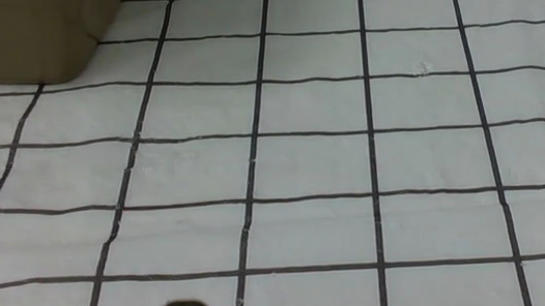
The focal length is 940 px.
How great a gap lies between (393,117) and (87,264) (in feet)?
0.45

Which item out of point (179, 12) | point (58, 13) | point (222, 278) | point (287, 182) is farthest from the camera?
point (179, 12)

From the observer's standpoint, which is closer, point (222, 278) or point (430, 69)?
point (222, 278)

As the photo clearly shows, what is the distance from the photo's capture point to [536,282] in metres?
0.32

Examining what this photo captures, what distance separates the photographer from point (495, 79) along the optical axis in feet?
1.35

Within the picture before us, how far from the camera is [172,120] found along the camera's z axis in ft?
1.34

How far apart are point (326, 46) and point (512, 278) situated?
0.17 metres

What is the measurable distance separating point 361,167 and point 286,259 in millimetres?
57

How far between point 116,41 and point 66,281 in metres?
0.16

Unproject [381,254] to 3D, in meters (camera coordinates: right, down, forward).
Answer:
(0.039, 0.036, 0.333)

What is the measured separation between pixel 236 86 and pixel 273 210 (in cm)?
8.6

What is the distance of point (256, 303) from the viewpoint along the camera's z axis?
0.32m

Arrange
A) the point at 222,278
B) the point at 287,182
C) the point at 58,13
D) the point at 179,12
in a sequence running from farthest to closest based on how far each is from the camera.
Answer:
the point at 179,12 → the point at 58,13 → the point at 287,182 → the point at 222,278

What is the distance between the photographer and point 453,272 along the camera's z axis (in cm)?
32.3

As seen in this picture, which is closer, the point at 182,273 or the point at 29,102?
the point at 182,273

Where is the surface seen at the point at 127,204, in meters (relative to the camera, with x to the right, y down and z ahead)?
(-0.054, 0.019, 0.367)

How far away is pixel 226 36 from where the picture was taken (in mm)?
457

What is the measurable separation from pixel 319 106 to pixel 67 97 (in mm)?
111

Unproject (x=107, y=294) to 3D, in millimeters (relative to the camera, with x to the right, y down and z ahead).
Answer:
(-55, 48, 331)

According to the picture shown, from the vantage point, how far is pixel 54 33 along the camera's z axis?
411 millimetres

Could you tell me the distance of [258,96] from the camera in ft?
1.37

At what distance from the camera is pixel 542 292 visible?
31.3 centimetres
